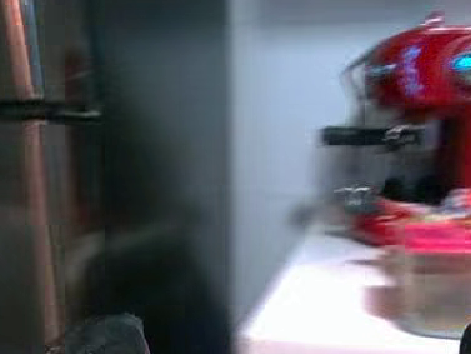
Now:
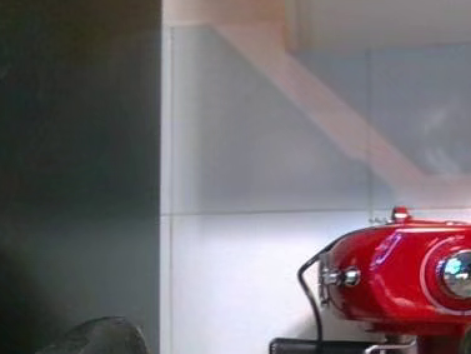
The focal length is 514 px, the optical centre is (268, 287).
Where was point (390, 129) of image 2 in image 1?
out of view
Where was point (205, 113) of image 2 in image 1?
out of view
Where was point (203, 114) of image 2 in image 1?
out of view
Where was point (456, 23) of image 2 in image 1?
out of view
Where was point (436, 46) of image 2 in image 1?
out of view
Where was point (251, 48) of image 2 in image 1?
out of view
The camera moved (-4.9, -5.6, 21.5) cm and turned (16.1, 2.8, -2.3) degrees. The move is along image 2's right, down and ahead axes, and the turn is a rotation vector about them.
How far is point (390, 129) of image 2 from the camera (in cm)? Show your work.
In image 1: out of view, so can't triangulate
Estimated depth ~ 70.9 cm
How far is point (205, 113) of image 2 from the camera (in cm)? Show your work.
In image 1: out of view, so can't triangulate
Estimated depth ~ 73.2 cm
